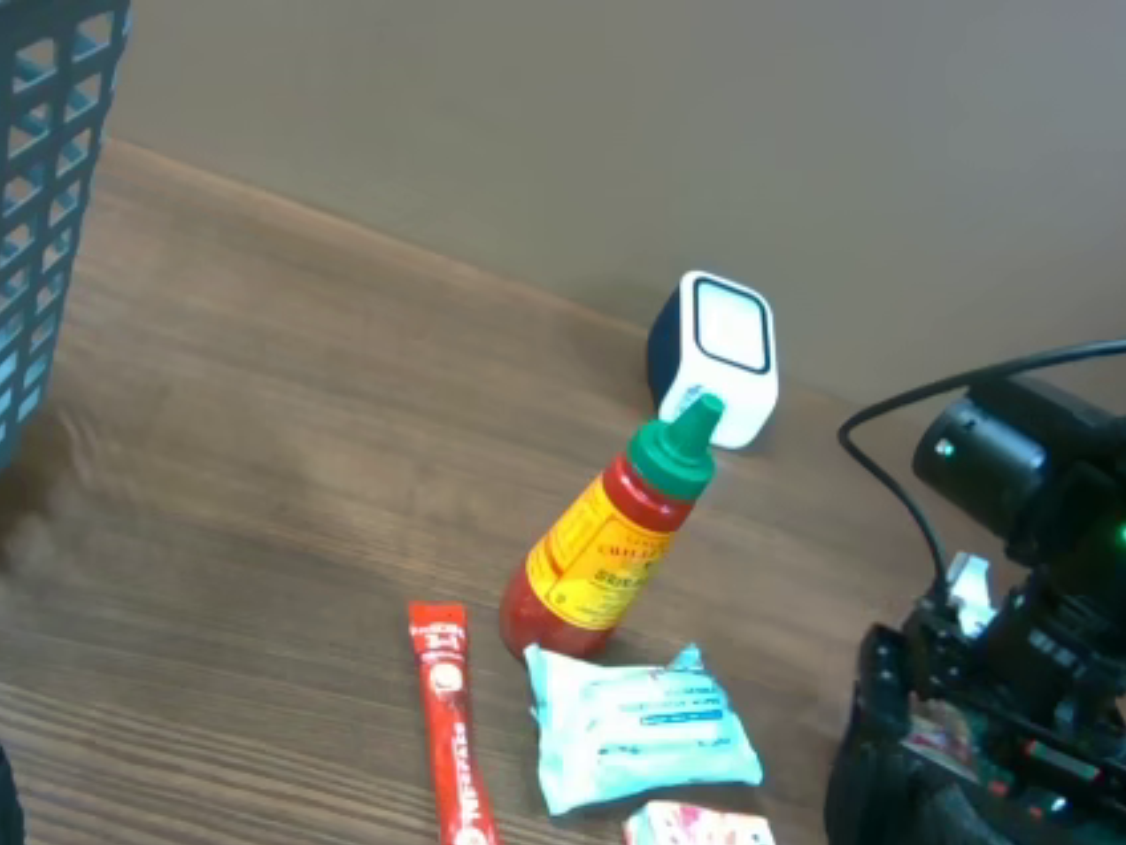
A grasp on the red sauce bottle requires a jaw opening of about 4.8 cm.
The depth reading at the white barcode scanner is 68.4 cm.
